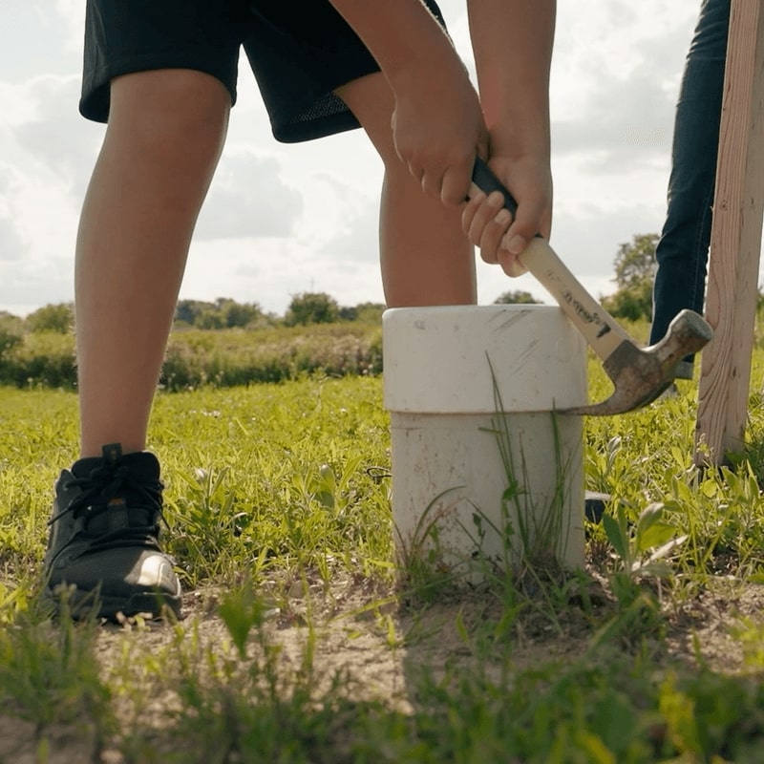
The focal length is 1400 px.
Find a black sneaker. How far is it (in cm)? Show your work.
Pixel: (111, 539)
Opposite edges: (103, 447), (116, 615)
Size in pixels = √((116 - 103)² + (615 - 447)²) = 169 px
True size ≈ 15.6 cm
Depth = focal length · true size / size in pixels = 1400 · 15.6 / 169 = 129.2 cm
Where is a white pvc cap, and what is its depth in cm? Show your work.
Pixel: (466, 350)
Opposite edges: (384, 358), (584, 360)
Size in pixels = √((584 - 384)² + (360 - 358)²) = 200 px
True size ≈ 16.9 cm
Depth = focal length · true size / size in pixels = 1400 · 16.9 / 200 = 118.3 cm
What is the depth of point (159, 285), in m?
1.343
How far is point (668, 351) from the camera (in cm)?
118.0
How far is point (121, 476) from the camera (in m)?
1.316
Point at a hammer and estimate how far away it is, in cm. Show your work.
Pixel: (602, 327)
Opposite edges: (472, 176), (665, 388)
Size in pixels = √((665 - 472)² + (388 - 176)²) = 287 px
True size ≈ 24.4 cm
Depth = focal length · true size / size in pixels = 1400 · 24.4 / 287 = 119.0 cm
